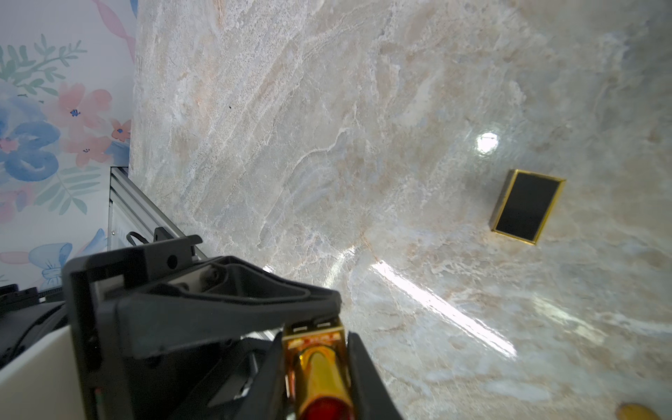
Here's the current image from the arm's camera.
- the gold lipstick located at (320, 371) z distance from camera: 7.1 cm
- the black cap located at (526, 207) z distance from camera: 13.6 cm
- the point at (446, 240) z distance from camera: 18.1 cm
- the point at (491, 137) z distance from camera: 15.8 cm
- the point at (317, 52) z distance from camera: 21.7 cm
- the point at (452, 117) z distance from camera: 16.9 cm
